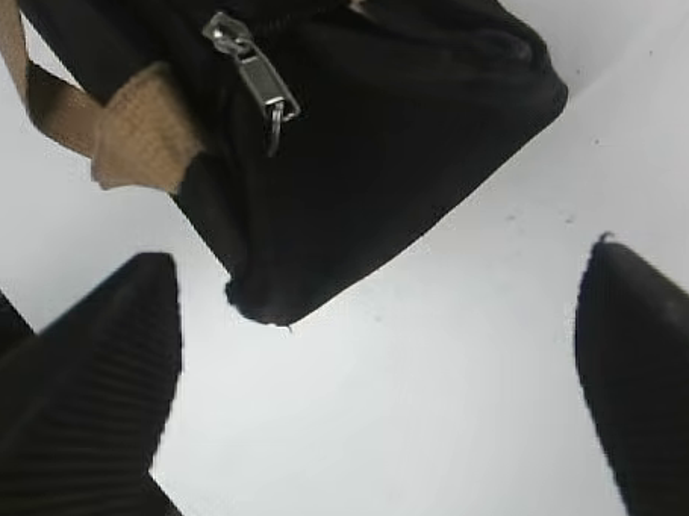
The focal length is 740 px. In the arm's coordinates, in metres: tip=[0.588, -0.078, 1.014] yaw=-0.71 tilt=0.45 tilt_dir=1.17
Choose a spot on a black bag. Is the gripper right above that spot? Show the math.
Black bag: pixel (317, 82)
Where the gripper would land: (441, 208)
Error right in the image ≈ -0.031 m
Error up in the image ≈ 0.047 m
Image right, in the arm's axes = (cos(yaw), sin(yaw)) = (cos(-0.71), sin(-0.71)) = (0.758, -0.652)
Image up, in the arm's axes = (-sin(yaw), cos(yaw)) = (0.652, 0.758)
Move = error right × image right + error up × image up = -0.031 × (0.758, -0.652) + 0.047 × (0.652, 0.758) = (0.007, 0.056) m
Target = tip + move = (0.588, -0.078) + (0.007, 0.056) = (0.595, -0.022) m
Distance to move = √(0.007² + 0.056²) = 0.056 m
Lined up (within 0.02 m)? 0.056 ≥ 0.02, so no
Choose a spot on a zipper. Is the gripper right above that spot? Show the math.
Zipper: pixel (229, 34)
Where the gripper would land: (441, 208)
Error right in the image ≈ -0.056 m
Error up in the image ≈ 0.061 m
Image right, in the arm's axes = (cos(yaw), sin(yaw)) = (cos(-0.71), sin(-0.71)) = (0.758, -0.652)
Image up, in the arm's axes = (-sin(yaw), cos(yaw)) = (0.652, 0.758)
Move = error right × image right + error up × image up = -0.056 × (0.758, -0.652) + 0.061 × (0.652, 0.758) = (-0.003, 0.083) m
Target = tip + move = (0.588, -0.078) + (-0.003, 0.083) = (0.585, 0.005) m
Distance to move = √((-0.003)² + 0.083²) = 0.083 m
Lined up (within 0.02 m)? 0.083 ≥ 0.02, so no
